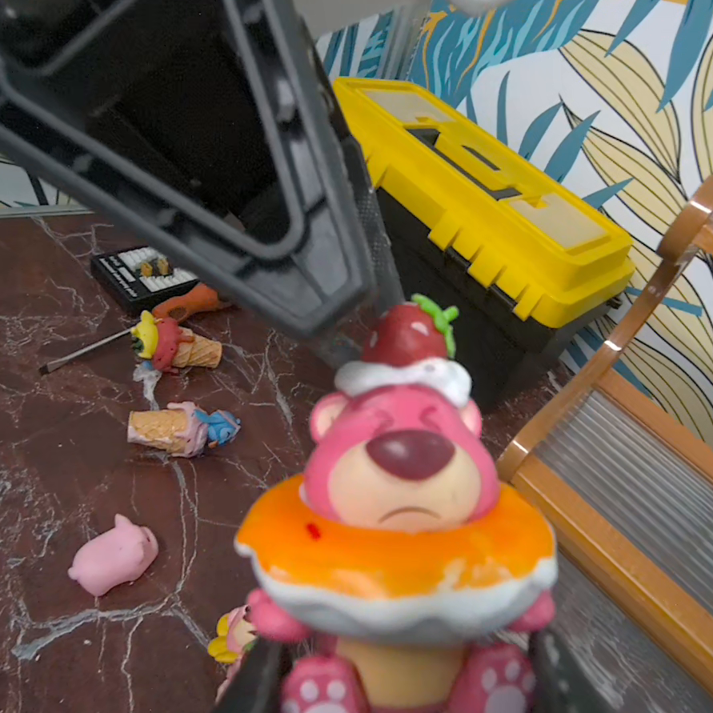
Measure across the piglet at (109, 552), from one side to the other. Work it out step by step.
Real size: about 3.4 cm
Edge pixels: (94, 537), (135, 579)
Apparent size = sqrt((135 - 94)^2 + (579 - 537)^2) = 59 px
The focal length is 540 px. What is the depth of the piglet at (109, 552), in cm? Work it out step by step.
Distance from the camera = focal length * real size / apparent size = 540 * 3.4 / 59 = 31.1 cm
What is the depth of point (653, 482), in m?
0.326
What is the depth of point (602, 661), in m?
0.405
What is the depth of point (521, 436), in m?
0.284
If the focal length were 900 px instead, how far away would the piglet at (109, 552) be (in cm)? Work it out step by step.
Distance from the camera = focal length * real size / apparent size = 900 * 3.4 / 59 = 51.9 cm
